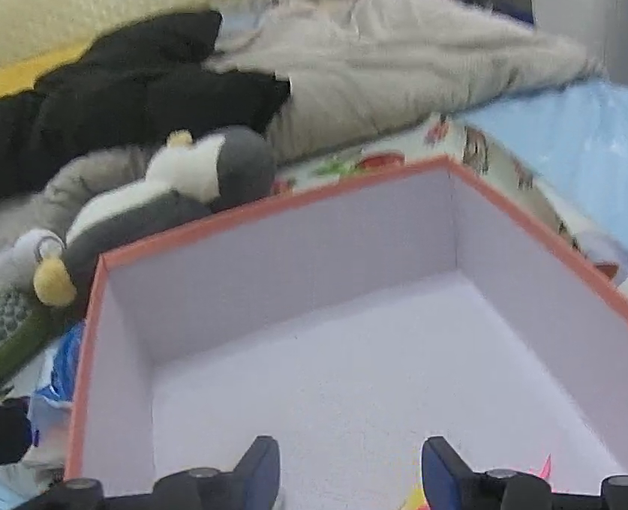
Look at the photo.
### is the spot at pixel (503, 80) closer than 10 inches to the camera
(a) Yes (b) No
b

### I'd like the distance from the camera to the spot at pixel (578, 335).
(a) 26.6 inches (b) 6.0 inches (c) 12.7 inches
c

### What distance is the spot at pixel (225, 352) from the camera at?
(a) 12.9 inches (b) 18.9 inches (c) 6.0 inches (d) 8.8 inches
b

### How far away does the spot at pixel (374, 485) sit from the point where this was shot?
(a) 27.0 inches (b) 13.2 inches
b

